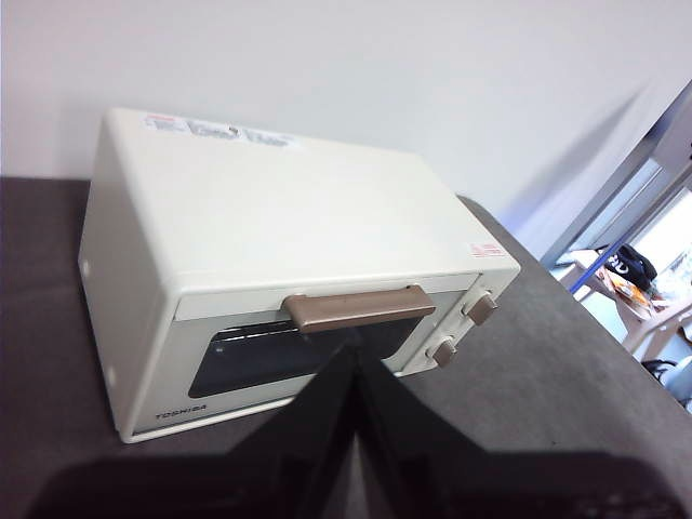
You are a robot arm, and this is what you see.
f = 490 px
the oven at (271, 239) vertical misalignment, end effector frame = Down 0.040 metres
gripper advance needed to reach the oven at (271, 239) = 0.236 metres
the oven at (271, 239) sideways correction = Left 0.061 metres
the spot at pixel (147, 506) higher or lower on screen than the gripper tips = Lower
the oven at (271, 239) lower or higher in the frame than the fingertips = Higher
